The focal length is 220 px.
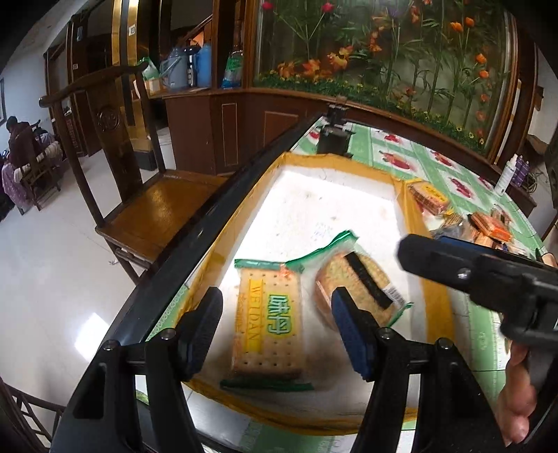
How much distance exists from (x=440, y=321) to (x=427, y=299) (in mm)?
32

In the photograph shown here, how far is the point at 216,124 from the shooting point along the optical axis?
1283 mm

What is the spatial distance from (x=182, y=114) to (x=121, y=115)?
851mm

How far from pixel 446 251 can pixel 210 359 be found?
15.9 cm

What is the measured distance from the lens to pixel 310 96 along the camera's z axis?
109.9 cm

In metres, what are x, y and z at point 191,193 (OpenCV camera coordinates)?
(-0.309, -0.146, 0.714)

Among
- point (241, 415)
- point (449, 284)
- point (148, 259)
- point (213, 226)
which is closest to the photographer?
point (449, 284)

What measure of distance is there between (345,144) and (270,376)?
1.195ft

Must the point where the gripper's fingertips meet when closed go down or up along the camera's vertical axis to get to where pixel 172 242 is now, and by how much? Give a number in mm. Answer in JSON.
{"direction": "up", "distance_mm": 25}

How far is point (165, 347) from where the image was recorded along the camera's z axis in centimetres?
6.4

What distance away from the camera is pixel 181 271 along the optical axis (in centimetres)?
18.5

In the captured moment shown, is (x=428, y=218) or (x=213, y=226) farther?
(x=428, y=218)

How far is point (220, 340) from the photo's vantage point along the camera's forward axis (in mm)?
142

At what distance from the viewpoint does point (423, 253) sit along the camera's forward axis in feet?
0.264

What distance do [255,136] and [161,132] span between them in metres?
0.891

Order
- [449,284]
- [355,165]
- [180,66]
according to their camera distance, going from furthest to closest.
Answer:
1. [180,66]
2. [355,165]
3. [449,284]

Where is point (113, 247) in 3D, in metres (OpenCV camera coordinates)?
(-0.593, 0.050, 0.610)

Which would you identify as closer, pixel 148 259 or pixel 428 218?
pixel 428 218

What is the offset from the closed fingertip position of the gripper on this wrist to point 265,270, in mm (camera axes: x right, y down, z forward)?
(-10, -5, 41)

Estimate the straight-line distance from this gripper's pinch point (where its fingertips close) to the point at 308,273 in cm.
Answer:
4.8

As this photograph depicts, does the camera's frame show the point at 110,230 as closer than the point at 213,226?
No

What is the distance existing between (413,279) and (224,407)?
208mm

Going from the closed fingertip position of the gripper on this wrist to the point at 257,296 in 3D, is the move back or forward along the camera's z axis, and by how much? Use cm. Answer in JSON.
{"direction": "forward", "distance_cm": 2.3}

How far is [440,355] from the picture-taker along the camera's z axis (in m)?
0.053

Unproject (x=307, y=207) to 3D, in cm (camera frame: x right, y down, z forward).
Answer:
(3.7, -3.3, 26.1)

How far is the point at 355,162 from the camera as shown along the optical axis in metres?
0.272

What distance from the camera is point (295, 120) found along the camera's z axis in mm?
1238
